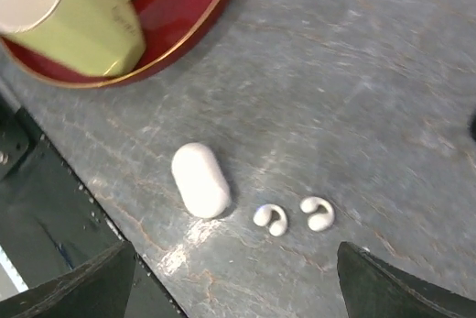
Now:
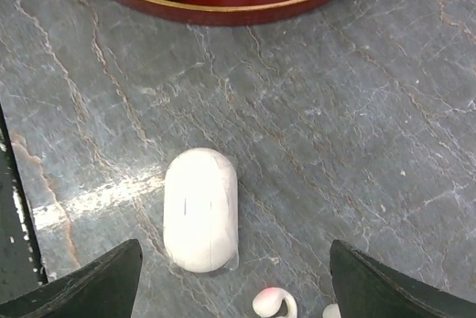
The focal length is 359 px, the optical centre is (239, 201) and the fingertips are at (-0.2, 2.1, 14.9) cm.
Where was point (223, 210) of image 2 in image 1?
[210, 174]
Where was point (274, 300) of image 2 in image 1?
[262, 212]
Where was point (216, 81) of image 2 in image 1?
[179, 100]
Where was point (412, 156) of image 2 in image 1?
[322, 75]
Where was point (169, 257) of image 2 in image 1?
[197, 217]
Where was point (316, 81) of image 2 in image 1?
[238, 64]
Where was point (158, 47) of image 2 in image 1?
[141, 100]
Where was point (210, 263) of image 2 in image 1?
[216, 208]
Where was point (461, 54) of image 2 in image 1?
out of view
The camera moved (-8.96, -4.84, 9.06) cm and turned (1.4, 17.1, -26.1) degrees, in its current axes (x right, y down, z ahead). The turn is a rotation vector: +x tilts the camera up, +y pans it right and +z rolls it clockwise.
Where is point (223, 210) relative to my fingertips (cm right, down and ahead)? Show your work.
In image 1: (210, 174)
Lens distortion: small
Corrected for the turn = (210, 174) rotated by (-1.4, -17.1, 26.1) degrees = (115, 145)
Shift in x = 115 - 223 = -108 px
Pixels from centre = 115 - 239 = -124 px
Depth = (focal length * move right - pixels from centre * move ahead) / shift = (359 * (-8.96) - (-124) * 9.06) / (-108) = (-3216.64 - (-1123.44)) / (-108) = -2093.2 / (-108) = 19.4 cm
Right of the camera = (x - centre x) * depth / focal length = (223 - 239) * 19.4 / 359 = -0.9 cm
Down from the camera = (y - centre y) * depth / focal length = (210 - 201) * 19.4 / 359 = 0.5 cm
Offset = (right, down, depth) - fingertips = (-0.9, 0.5, 19.4) - (-0.2, 2.1, 14.9) = (-0.7, -1.6, 4.5) cm
If I closed now, would that point be between the fingertips? no
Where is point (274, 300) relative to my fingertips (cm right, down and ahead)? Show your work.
In image 1: (262, 212)
Lens distortion: small
Corrected for the turn = (262, 212) rotated by (-1.4, -17.1, 26.1) degrees = (147, 206)
Shift in x = 147 - 274 = -127 px
Pixels from centre = 147 - 239 = -92 px
Depth = (focal length * move right - pixels from centre * move ahead) / shift = (359 * (-8.96) - (-92) * 9.06) / (-127) = (-3216.64 - (-833.52)) / (-127) = -2383.12 / (-127) = 18.8 cm
Right of the camera = (x - centre x) * depth / focal length = (274 - 239) * 18.8 / 359 = 1.8 cm
Down from the camera = (y - centre y) * depth / focal length = (300 - 201) * 18.8 / 359 = 5.2 cm
Offset = (right, down, depth) - fingertips = (1.8, 5.2, 18.8) - (-0.2, 2.1, 14.9) = (2.0, 3.1, 3.9) cm
If I closed now, would that point be between the fingertips? no
